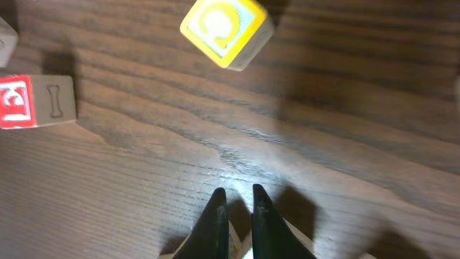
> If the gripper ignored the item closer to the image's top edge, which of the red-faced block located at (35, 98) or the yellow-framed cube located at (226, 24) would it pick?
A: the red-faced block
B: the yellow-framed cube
A: the red-faced block
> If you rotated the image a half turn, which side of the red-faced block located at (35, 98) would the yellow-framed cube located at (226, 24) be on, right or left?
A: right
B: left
B: left
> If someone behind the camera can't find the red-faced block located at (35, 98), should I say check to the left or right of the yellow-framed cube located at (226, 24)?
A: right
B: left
B: left
